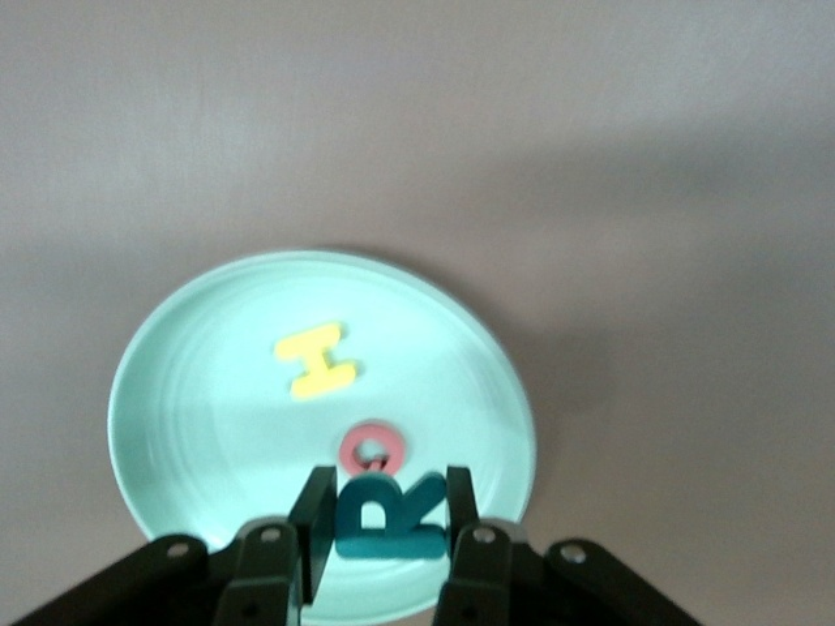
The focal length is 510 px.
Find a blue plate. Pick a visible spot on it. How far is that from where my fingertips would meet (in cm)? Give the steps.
Where the fingertips would meet: pixel (389, 509), depth ≈ 16.4 cm
Blue plate: pixel (215, 444), depth ≈ 25.8 cm
Forward = object depth - fingertip depth = 25.8 - 16.4 = 9.4 cm
Right of the fingertips ≈ -9.5 cm
Down from the fingertips ≈ 0.2 cm
Total distance = √(forward² + right² + down²) = √(9.4² + (-9.5)² + 0.2²) = 13.4 cm
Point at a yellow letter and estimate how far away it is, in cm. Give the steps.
Position in the image: (311, 344)
Edge pixels: (304, 332), (327, 391)
Size in pixels = √((327 - 304)² + (391 - 332)²) = 63 px
True size ≈ 3.1 cm
Depth = focal length · true size / size in pixels = 510 · 3.1 / 63 = 25.1 cm
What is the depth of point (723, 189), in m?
0.221
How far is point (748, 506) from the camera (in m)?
0.267
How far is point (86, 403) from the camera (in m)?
0.260
